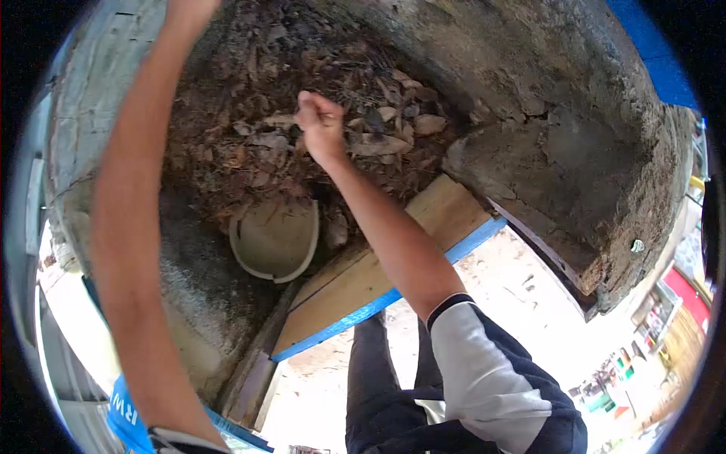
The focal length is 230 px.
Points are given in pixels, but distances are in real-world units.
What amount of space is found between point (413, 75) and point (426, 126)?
6.14 inches

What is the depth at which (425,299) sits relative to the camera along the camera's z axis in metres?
0.30

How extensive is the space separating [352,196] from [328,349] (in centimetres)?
156.8

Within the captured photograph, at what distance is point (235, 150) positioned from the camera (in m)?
0.62

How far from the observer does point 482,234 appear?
0.33 metres

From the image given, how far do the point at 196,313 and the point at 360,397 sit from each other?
0.56 metres

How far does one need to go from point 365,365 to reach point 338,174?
50.1 cm

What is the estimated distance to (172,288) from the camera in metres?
0.53

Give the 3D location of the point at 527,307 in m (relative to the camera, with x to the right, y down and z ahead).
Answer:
(1.130, 0.520, 1.285)

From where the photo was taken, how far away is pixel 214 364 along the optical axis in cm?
50.5

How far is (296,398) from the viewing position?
6.970ft

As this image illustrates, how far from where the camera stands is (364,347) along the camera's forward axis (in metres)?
0.64

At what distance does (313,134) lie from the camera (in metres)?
0.32

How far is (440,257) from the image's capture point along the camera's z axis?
0.990 feet

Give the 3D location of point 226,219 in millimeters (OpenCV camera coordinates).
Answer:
(-625, -60, 906)

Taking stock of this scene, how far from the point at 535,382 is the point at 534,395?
25 mm

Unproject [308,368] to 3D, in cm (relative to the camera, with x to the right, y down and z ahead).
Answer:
(-51.7, 120.1, 177.5)
